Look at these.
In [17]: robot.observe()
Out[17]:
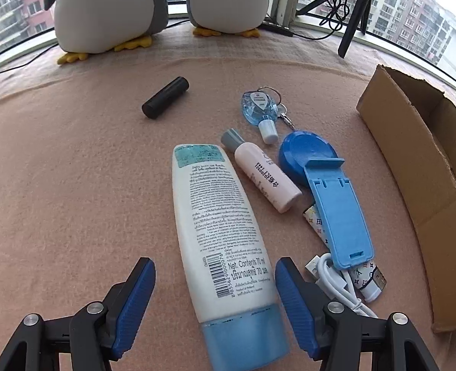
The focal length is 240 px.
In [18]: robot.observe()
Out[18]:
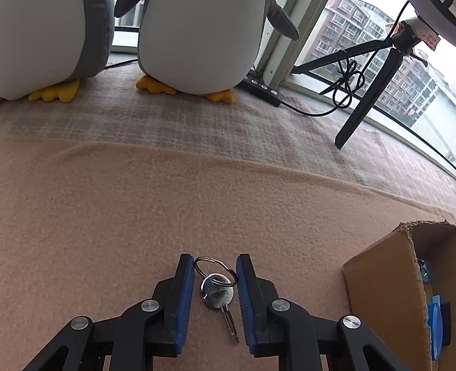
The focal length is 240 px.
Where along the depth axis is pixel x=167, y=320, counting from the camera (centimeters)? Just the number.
6.7
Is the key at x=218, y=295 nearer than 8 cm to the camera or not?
no
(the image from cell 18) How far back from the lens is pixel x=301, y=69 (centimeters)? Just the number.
30.1
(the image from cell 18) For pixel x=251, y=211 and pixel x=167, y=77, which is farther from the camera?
pixel x=167, y=77
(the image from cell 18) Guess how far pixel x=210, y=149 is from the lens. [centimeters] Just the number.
19.0
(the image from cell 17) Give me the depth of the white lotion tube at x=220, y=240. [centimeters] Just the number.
11.1
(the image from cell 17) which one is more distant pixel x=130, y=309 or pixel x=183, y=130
pixel x=183, y=130
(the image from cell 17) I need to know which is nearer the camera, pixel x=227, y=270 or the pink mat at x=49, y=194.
pixel x=227, y=270
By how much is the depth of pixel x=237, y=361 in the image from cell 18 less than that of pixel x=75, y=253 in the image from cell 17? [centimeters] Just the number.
2.6
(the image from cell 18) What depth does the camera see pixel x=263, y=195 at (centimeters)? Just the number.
17.5
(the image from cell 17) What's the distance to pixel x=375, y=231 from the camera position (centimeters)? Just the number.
15.4
